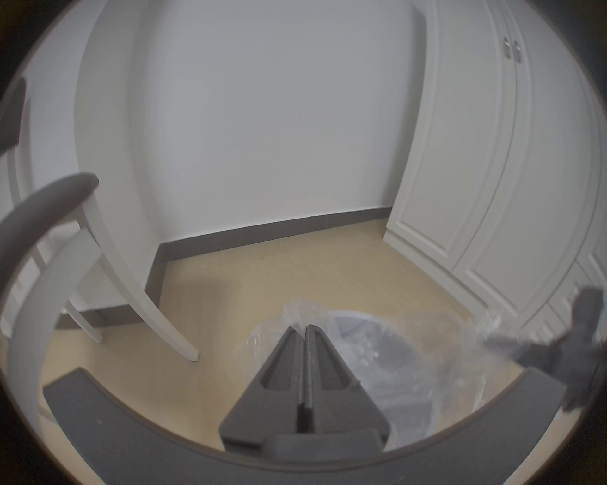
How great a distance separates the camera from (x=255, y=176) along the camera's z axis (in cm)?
58.3

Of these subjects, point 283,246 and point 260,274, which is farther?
point 283,246

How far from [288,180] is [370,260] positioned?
0.506m

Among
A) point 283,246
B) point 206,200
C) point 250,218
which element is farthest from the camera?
point 283,246

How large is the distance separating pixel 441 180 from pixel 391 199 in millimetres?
558

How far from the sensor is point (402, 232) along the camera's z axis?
743mm

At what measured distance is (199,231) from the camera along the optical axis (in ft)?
1.940

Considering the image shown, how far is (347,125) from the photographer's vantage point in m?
0.618

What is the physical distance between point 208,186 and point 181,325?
467 millimetres

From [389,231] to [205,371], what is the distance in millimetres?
957

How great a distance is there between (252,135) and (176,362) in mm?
727

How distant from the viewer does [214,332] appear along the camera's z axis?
38.9 centimetres

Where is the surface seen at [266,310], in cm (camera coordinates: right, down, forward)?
(-11.1, 20.7, 47.4)

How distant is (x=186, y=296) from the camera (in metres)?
0.467

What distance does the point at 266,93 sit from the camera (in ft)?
1.399

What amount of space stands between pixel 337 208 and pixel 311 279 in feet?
1.486

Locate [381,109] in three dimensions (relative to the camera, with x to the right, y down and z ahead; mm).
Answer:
(395, -671, 630)

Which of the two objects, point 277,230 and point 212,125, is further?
point 277,230

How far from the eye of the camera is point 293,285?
1.860ft

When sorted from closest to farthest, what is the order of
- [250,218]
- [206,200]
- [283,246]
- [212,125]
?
[212,125] < [206,200] < [250,218] < [283,246]

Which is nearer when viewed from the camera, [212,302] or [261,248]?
[212,302]

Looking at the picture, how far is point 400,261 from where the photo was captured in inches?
28.69

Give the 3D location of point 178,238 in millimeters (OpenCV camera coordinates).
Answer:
(-498, -15, 560)
